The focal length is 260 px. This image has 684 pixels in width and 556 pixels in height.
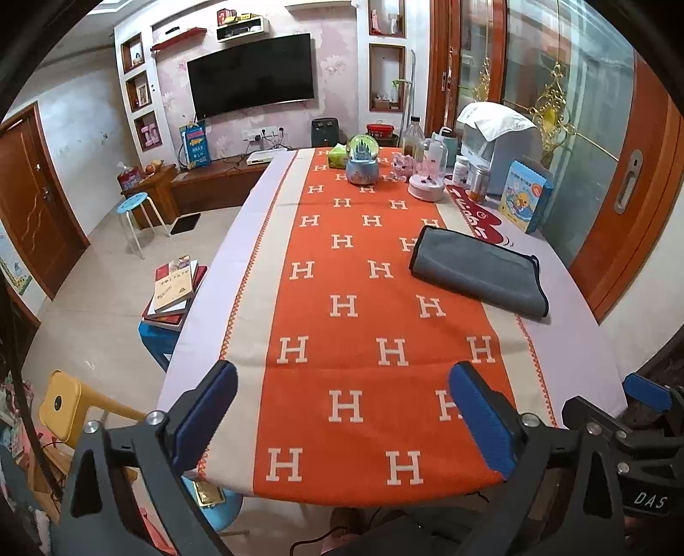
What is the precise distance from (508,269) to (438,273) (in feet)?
0.611

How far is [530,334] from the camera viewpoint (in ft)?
1.277

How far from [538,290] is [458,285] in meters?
0.192

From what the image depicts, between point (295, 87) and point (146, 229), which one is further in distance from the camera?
point (146, 229)

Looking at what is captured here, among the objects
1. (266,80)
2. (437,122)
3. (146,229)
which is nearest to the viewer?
(437,122)

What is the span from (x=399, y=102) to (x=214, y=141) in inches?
69.10

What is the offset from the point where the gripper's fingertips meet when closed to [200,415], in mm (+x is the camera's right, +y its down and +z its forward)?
(-49, 10, -55)

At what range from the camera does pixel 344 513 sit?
2.282 feet

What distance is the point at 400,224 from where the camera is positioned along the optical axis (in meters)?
0.613

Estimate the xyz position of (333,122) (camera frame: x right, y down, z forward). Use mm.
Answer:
(-55, -1351, 1823)

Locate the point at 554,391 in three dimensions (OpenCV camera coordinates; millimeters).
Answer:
(360, 172, 308)

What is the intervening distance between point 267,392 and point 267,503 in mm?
821

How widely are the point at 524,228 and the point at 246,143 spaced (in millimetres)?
2399

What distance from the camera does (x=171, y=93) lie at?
1573 millimetres

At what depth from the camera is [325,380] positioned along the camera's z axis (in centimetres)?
36.0

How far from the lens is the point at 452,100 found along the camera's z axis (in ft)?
3.764

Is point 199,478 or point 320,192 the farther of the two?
point 320,192

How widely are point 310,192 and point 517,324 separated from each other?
638 millimetres

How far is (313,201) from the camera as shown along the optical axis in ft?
2.284

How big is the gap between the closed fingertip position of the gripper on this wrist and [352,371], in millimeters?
252

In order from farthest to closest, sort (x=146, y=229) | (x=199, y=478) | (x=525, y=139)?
(x=146, y=229), (x=525, y=139), (x=199, y=478)

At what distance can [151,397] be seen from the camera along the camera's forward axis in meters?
1.022

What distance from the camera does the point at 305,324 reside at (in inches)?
16.78

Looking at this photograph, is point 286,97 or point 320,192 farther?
point 286,97

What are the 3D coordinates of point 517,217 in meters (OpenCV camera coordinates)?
(0.509, -0.208, 0.614)

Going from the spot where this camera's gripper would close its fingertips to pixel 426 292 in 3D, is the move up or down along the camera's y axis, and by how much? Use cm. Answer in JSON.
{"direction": "up", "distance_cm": 2.9}

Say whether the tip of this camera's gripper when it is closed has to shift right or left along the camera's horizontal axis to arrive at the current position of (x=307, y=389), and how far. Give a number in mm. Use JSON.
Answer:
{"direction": "left", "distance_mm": 47}
